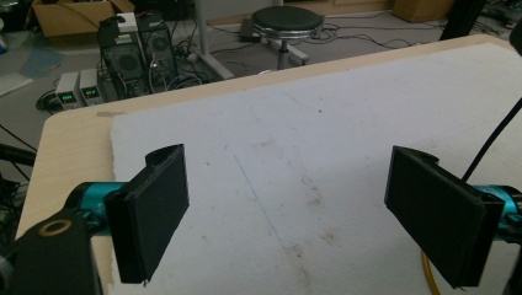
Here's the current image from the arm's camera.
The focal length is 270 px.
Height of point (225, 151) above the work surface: 0 millimeters
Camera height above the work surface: 226 millimeters
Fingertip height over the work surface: 143 millimeters
